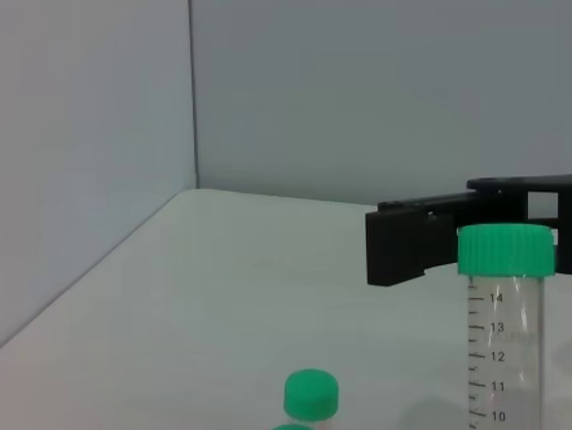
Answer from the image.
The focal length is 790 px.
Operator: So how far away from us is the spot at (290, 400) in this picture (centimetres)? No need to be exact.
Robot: Depth: 29 cm.
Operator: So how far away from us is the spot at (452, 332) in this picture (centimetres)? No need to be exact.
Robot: Depth: 56 cm.
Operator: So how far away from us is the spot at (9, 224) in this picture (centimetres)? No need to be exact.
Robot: Depth: 52 cm.
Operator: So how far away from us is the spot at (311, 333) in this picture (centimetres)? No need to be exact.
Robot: Depth: 55 cm.
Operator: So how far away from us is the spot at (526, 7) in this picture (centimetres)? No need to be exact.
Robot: Depth: 70 cm.
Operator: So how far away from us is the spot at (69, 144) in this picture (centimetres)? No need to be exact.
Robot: Depth: 58 cm.
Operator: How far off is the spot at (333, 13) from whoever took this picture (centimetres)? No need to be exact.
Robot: It's roughly 74 cm from the lens.
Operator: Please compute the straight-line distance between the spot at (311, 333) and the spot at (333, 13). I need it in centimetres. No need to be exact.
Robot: Best guess: 33 cm.
